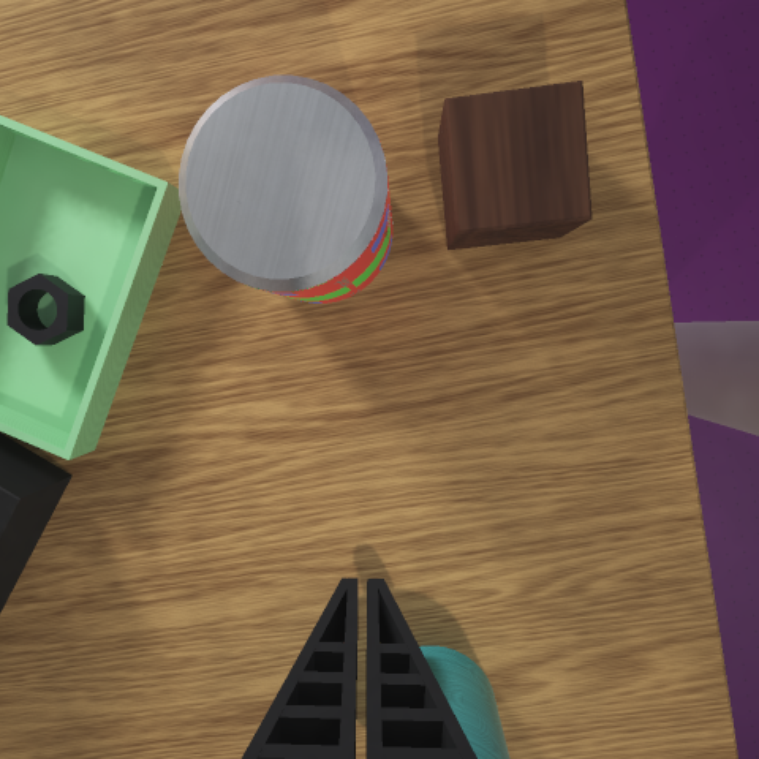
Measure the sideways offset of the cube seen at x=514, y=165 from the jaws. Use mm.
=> 61 mm to the right
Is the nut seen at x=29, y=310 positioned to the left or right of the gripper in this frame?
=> left
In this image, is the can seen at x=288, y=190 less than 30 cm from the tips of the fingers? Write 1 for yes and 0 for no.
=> 1
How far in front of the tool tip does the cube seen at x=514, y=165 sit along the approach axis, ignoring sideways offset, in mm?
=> 161 mm
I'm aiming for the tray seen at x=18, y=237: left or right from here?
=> left
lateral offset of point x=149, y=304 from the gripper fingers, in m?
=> 0.116 m to the left
